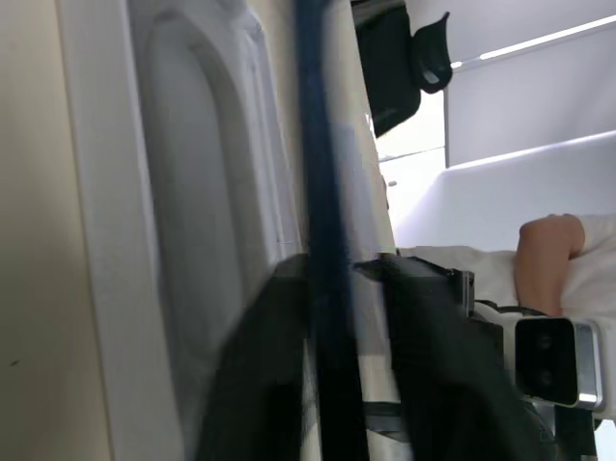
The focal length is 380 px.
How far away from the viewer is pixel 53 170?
0.095 meters

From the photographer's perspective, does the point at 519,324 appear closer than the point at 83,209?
No

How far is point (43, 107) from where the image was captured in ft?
0.316

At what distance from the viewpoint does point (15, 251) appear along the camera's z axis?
0.272ft

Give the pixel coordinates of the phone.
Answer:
(327, 192)

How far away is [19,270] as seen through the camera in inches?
3.26

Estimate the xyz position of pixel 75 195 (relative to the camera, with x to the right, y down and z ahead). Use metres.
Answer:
(-0.060, -0.009, 0.098)

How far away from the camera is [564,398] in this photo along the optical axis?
17.5 centimetres

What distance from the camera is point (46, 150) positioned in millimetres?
94

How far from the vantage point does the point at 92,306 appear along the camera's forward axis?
95 millimetres

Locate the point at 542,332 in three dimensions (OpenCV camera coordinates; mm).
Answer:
(119, 52, 191)

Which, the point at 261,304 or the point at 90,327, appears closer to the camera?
the point at 261,304

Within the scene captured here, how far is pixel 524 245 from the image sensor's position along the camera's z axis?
3.032 feet

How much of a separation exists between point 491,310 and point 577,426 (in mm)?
70

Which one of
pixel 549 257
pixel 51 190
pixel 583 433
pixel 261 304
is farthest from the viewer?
pixel 549 257

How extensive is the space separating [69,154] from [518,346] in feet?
0.720

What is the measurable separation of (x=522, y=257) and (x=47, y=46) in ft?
3.315
